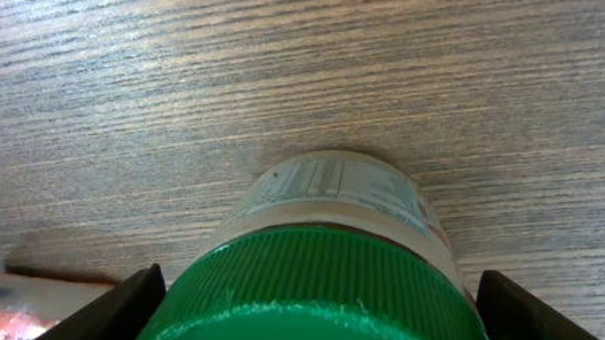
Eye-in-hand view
Taken left-right from the claw, the jar @ 331,193 is located three millimetres right.
Counting only the direction the gripper points, the jar @ 331,193 is ahead of the jaw tips by eleven millimetres.
